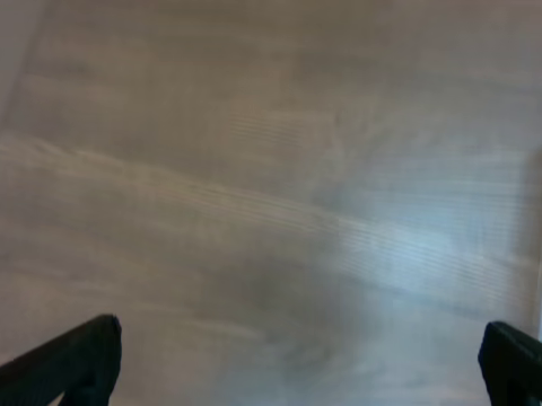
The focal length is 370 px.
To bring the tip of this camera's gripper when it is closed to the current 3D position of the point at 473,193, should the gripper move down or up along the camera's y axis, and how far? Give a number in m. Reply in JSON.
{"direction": "up", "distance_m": 0.046}

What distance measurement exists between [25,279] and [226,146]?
1.050ft

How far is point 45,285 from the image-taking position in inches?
19.91

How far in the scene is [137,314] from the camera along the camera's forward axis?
475 millimetres

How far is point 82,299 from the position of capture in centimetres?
49.2

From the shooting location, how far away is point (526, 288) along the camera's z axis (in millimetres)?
391

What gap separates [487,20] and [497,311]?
14.49 inches

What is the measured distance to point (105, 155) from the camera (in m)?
0.522

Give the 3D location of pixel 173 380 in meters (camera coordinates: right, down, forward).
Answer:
(-0.117, 0.215, 0.452)

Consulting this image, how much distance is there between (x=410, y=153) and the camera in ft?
1.451

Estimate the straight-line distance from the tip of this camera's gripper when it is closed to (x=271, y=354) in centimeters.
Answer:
37.0

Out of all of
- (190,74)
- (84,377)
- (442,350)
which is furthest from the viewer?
(190,74)

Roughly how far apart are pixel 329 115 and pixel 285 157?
7.9 centimetres

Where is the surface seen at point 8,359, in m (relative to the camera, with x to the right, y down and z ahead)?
(-0.335, 0.200, 0.497)

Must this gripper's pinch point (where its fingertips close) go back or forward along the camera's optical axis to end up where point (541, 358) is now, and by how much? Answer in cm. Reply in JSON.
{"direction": "back", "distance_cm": 2.7}

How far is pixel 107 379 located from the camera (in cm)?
9.3

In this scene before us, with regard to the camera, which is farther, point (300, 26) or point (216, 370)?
point (300, 26)

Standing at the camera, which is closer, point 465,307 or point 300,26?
point 465,307

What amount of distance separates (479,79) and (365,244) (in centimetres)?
25.6

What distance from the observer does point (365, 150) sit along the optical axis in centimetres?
45.4

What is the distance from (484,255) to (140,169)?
0.448 metres

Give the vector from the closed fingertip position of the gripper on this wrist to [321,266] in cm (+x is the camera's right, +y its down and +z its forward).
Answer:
(5.4, 4.3, 34.6)

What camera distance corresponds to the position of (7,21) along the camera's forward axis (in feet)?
1.949

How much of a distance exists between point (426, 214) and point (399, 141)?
9.8 centimetres

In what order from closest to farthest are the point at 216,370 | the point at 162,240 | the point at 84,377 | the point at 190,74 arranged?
the point at 84,377, the point at 216,370, the point at 162,240, the point at 190,74

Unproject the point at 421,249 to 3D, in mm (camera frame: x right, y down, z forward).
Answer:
(179, 56, 421)
